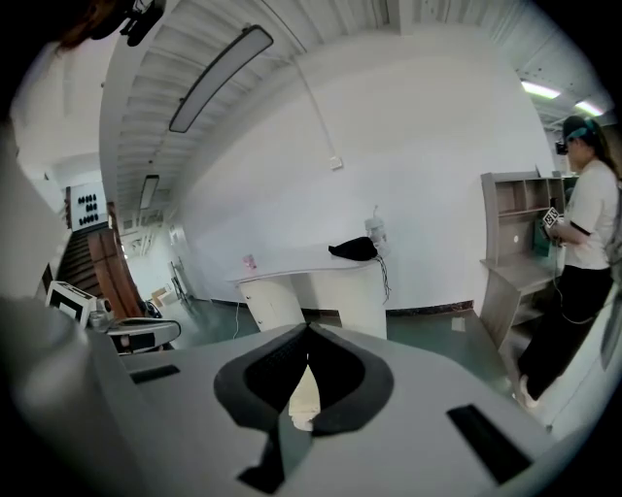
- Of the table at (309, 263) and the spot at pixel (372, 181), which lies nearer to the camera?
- the table at (309, 263)
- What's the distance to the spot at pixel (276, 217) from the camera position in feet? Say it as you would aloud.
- four feet
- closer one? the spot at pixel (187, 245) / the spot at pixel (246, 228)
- the spot at pixel (246, 228)
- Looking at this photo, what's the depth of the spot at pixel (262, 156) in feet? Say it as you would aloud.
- four feet
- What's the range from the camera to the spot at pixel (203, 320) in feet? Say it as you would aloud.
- six feet
